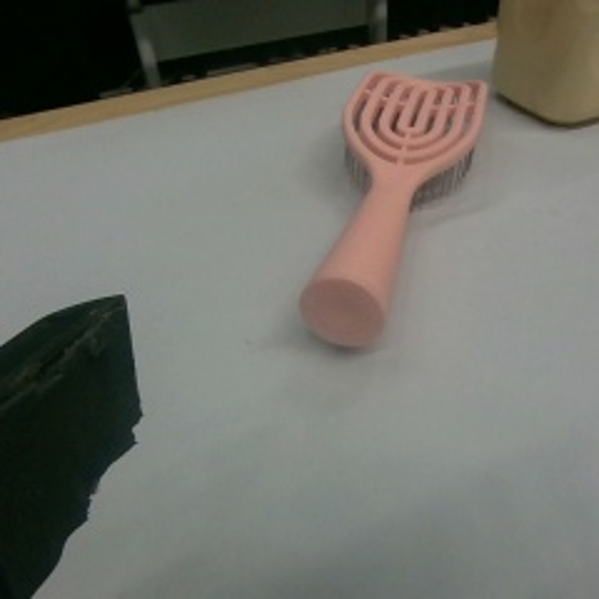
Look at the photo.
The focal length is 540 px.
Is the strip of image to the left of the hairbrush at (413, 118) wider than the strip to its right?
yes
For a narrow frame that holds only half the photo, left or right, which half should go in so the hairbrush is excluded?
left
